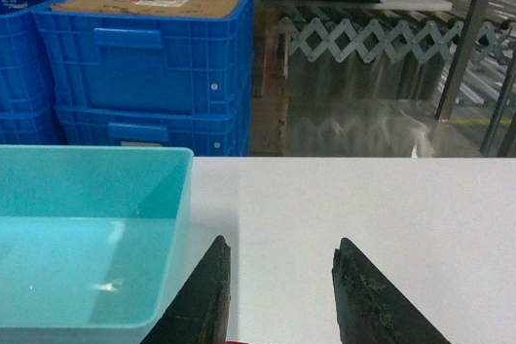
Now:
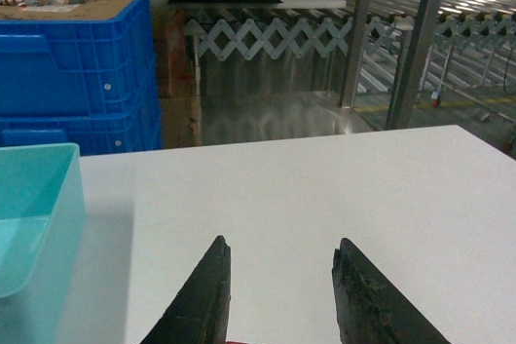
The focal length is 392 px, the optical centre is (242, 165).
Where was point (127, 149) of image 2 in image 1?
[224, 152]
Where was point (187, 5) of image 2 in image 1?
[280, 2]
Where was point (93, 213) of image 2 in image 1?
[197, 221]
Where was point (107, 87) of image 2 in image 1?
[214, 87]
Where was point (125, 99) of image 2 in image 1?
[229, 101]
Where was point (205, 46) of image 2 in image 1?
[296, 45]
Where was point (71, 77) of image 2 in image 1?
[180, 75]
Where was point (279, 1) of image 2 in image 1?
[378, 1]
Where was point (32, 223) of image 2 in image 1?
[138, 225]
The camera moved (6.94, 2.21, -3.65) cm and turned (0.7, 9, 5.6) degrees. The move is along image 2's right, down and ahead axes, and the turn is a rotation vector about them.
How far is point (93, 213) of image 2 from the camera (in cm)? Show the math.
Same point in image 1: (197, 221)
Lens distortion: small
With the camera's turn undone = (197, 221) rotated by (-0.7, -9, -5.6) degrees = (139, 235)
Disparity in x = 139 - 93 = 46 px
Pixels from centre = 139 - 242 = -103 px
Depth = (focal length * move right - pixels from centre * move ahead) / disparity = (392 * 6.94 - (-103) * (-3.65)) / 46 = (2720.48 - 375.95) / 46 = 2344.53 / 46 = 51.0 cm
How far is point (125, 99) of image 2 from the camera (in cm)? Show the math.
Same point in image 1: (229, 101)
Lens distortion: small
With the camera's turn undone = (229, 101) rotated by (-0.7, -9, -5.6) degrees = (161, 109)
Disparity in x = 161 - 125 = 36 px
Pixels from centre = 161 - 242 = -81 px
Depth = (focal length * move right - pixels from centre * move ahead) / disparity = (392 * 6.94 - (-81) * (-3.65)) / 36 = (2720.48 - 295.65) / 36 = 2424.83 / 36 = 67.4 cm
